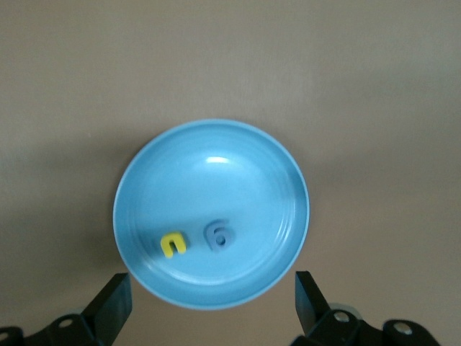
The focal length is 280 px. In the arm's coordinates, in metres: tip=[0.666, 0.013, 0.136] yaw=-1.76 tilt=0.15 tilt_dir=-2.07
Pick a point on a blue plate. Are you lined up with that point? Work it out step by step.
Blue plate: pixel (213, 190)
Where the gripper would land: (201, 210)
Error right in the image ≈ 0.013 m
Error up in the image ≈ 0.021 m
Image right, in the arm's axes = (cos(yaw), sin(yaw)) = (cos(-1.76), sin(-1.76)) = (-0.188, -0.982)
Image up, in the arm's axes = (-sin(yaw), cos(yaw)) = (0.982, -0.188)
Move = error right · image right + error up · image up = 0.013 · (-0.188, -0.982) + 0.021 · (0.982, -0.188) = (0.018, -0.017) m
Target = tip + move = (0.666, 0.013) + (0.018, -0.017) = (0.684, -0.004) m
Length of the move = √(0.018² + (-0.017)²) = 0.025 m
Lined up (within 0.02 m)? 0.025 ≥ 0.02, so no
